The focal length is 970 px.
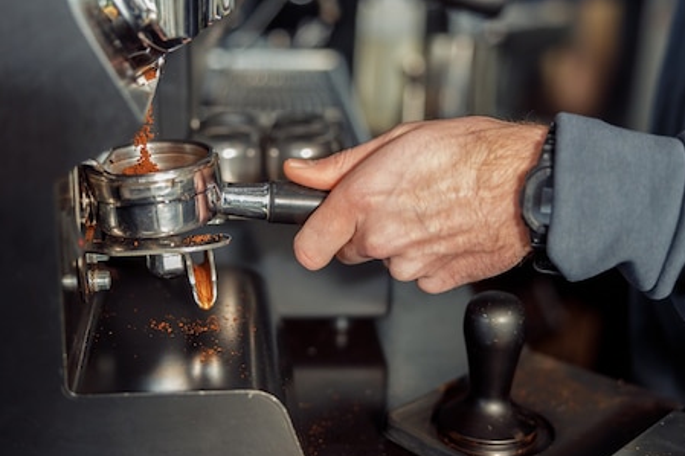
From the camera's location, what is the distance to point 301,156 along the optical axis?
1032mm

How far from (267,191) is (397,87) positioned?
2.90 metres

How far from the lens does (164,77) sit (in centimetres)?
96

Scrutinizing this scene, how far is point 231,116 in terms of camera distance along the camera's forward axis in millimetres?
1112

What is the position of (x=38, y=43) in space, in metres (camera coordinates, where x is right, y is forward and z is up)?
(-0.17, 0.55, 0.10)

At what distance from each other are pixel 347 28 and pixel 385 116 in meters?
0.89

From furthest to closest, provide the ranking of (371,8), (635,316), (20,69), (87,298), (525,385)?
(371,8), (635,316), (525,385), (87,298), (20,69)

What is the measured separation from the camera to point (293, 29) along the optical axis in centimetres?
223

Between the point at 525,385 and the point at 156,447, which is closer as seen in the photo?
the point at 156,447

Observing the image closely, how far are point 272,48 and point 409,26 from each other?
1791mm

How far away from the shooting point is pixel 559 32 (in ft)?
12.5

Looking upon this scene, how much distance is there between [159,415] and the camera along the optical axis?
0.63 m

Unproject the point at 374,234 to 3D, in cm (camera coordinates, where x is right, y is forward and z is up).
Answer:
(2, 74, 0)

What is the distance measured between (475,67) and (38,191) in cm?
190

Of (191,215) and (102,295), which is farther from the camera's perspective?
(102,295)

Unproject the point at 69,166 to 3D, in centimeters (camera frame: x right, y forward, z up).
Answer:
(-16, 57, 4)

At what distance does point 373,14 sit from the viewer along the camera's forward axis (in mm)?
3869

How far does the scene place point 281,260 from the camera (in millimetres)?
957

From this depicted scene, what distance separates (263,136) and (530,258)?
1.41 ft

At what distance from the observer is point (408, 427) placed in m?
0.76

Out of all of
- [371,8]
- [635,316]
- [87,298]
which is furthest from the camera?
[371,8]

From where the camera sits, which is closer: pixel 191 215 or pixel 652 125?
pixel 191 215

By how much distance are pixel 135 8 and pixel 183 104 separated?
40 centimetres
